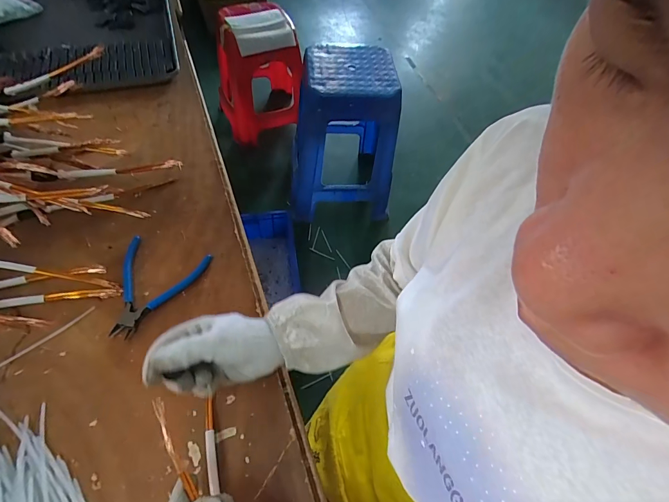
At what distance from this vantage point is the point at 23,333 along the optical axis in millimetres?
439

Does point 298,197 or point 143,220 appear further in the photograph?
point 298,197

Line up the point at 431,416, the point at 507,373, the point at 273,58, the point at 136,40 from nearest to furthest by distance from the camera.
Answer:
the point at 507,373
the point at 431,416
the point at 136,40
the point at 273,58

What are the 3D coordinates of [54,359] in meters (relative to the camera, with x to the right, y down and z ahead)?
(-0.335, 0.130, 0.432)

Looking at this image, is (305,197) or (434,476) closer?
(434,476)

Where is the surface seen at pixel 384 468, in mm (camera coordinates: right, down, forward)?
(64, 280, 466)

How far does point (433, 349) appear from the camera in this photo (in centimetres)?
27.2

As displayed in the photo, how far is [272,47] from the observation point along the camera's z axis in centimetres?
141.7

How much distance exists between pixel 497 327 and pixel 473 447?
3.18 inches

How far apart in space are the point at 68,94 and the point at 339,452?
75.8 centimetres

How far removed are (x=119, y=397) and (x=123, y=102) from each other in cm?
53.6

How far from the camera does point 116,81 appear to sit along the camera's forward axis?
0.691 meters

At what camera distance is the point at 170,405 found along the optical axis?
0.412 m

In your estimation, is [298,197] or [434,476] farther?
[298,197]

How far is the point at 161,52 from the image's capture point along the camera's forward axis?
0.721m

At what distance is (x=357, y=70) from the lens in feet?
3.959

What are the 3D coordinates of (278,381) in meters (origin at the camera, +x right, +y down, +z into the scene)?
(-0.068, 0.158, 0.438)

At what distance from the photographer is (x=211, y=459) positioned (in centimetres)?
38.7

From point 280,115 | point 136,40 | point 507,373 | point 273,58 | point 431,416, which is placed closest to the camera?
point 507,373

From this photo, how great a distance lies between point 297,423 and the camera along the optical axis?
1.420ft

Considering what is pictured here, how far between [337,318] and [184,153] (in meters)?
0.401

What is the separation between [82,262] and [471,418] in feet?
1.720

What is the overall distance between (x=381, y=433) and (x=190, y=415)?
0.246 m
